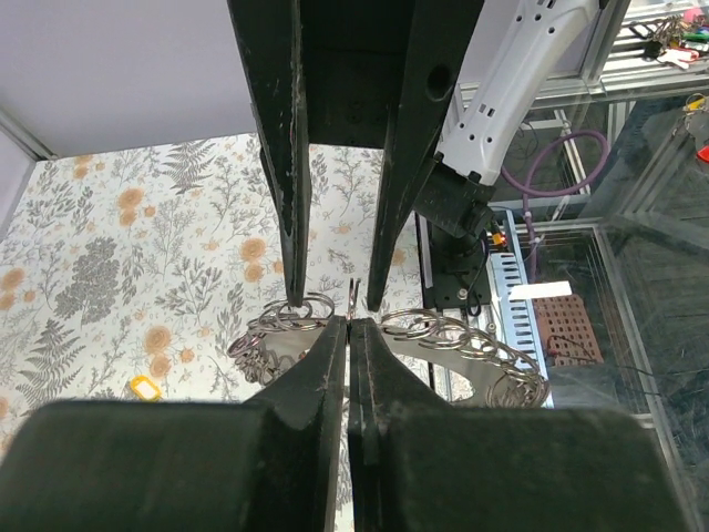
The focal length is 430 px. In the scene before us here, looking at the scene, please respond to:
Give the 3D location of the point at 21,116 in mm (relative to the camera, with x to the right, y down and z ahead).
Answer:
(-619, -286, 785)

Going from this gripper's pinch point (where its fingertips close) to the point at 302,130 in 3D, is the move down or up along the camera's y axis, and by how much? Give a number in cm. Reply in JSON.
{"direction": "up", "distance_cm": 6.6}

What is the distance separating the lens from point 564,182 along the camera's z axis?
0.619 metres

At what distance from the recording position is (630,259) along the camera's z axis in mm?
546

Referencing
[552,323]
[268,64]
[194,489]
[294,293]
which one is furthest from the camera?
[552,323]

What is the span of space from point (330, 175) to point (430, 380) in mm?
356

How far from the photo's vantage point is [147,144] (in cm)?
84.2

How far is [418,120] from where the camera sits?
0.430ft

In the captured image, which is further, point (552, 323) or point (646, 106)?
point (646, 106)

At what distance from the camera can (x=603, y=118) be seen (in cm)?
67.0

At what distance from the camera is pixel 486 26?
2.146 ft

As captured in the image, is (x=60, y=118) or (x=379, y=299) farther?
(x=60, y=118)

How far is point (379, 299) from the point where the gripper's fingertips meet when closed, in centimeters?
1.5

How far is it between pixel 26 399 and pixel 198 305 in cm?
26.1

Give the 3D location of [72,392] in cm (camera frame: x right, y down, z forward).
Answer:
(-38.3, 16.3, 57.4)

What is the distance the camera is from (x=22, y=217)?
2.459 feet

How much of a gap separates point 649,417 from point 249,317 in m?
0.487

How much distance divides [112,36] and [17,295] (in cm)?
42.9

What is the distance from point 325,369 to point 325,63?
0.108 m

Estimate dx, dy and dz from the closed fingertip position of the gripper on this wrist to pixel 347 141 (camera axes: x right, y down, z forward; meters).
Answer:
(0.000, -0.075, 0.035)

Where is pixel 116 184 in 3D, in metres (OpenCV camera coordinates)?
(-0.422, -0.153, 0.751)

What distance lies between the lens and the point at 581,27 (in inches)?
15.62

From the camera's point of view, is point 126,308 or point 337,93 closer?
point 337,93

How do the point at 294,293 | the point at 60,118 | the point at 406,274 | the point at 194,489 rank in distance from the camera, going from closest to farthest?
the point at 194,489 → the point at 294,293 → the point at 406,274 → the point at 60,118

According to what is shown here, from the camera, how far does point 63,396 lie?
57.3cm

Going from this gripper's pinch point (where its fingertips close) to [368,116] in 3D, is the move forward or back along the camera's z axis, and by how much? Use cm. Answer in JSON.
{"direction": "forward", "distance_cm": 2.1}

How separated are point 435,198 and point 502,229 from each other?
0.177 m
